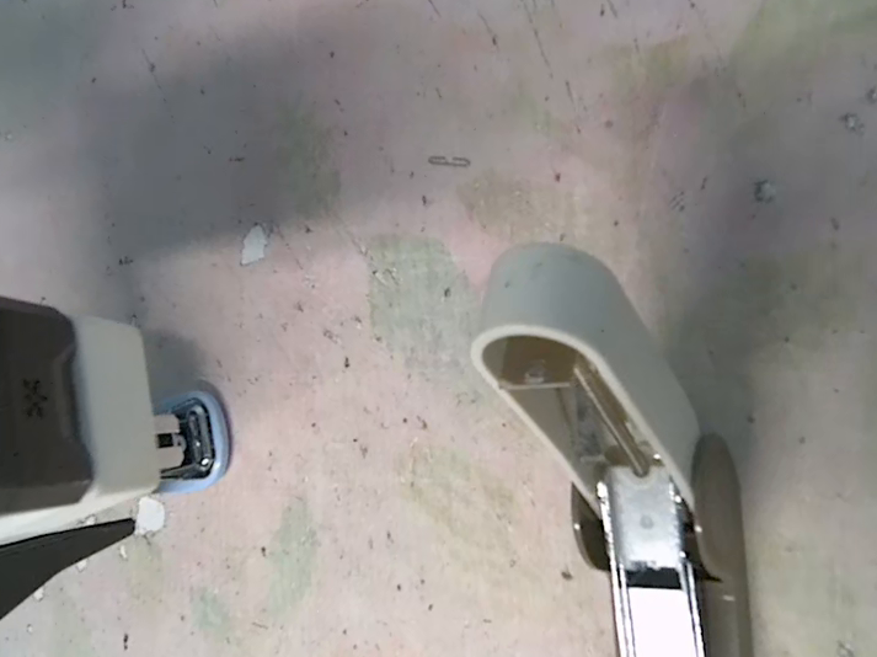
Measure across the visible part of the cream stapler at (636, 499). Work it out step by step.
Physical span ≈ 3.7 cm
Edge pixels: (575, 526), (731, 460)
Apparent span = √((731 - 575)² + (526 - 460)²) = 169 px
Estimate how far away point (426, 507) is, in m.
0.218
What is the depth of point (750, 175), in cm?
17.4
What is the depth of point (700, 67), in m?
0.179
